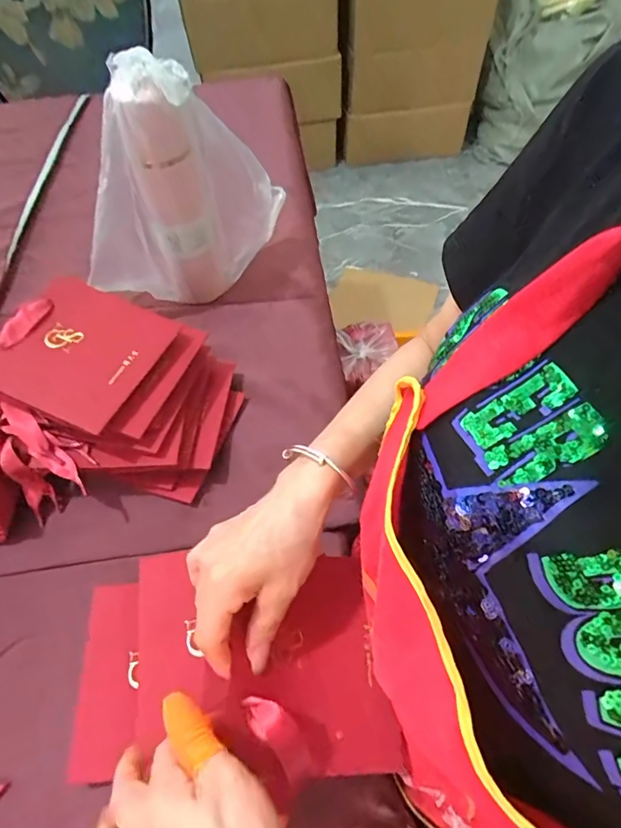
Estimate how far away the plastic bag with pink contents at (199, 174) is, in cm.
51.3
